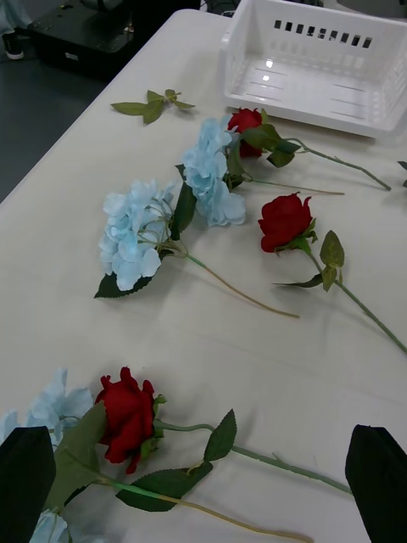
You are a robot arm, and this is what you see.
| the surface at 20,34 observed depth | 82.3 inches |
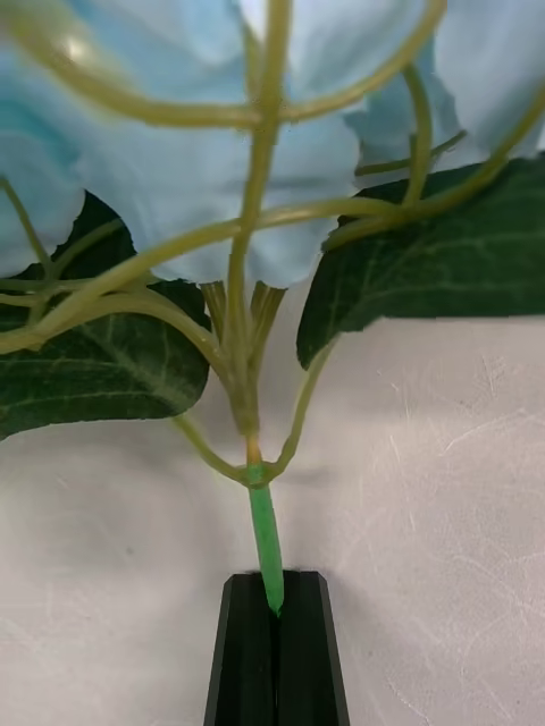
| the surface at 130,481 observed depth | 4.0 inches |
